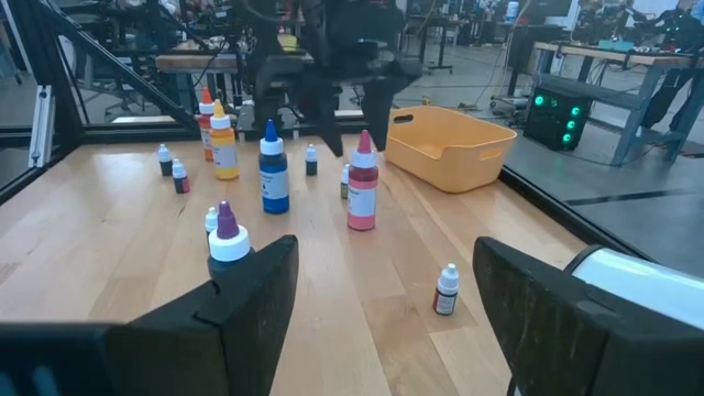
<question>What is the longest dimension of the pink-red bottle near (363,166)?
A: 115 mm B: 70 mm C: 309 mm D: 189 mm</question>
<answer>A: 115 mm</answer>
<question>Please give distance of the blue bottle near (272,155) from the tiny bottle near (448,281).
A: 112 mm B: 535 mm C: 245 mm</question>
<answer>C: 245 mm</answer>
<question>How far into the scene is the yellow bottle near (221,132), counting from the camera?
A: 503 mm B: 262 mm</question>
<answer>A: 503 mm</answer>
<question>In terms of distance to the camera, which is greater: the blue bottle near (272,155) or the tiny bottle near (448,281)?
A: the tiny bottle B: the blue bottle</question>
<answer>B: the blue bottle</answer>
<question>Please work out how wide the pink-red bottle near (363,166) is.
A: 92 mm B: 32 mm C: 156 mm D: 55 mm</question>
<answer>B: 32 mm</answer>
